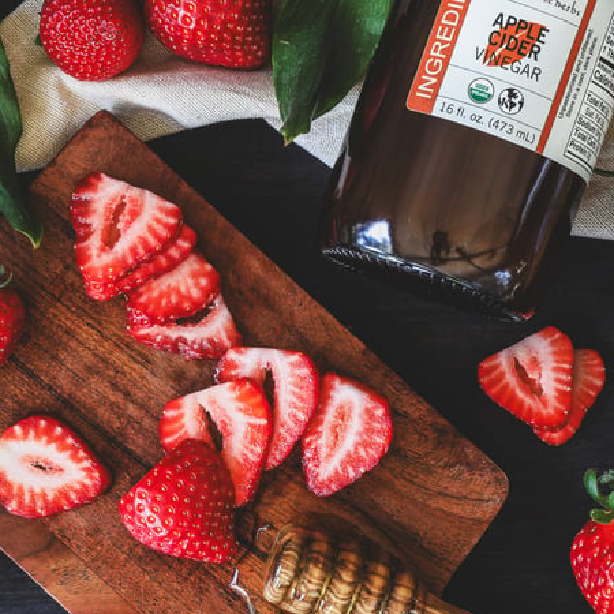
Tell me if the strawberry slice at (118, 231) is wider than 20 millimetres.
yes
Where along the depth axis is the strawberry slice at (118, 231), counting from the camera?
~471 millimetres
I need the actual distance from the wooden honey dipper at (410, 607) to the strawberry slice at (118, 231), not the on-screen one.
~162 millimetres
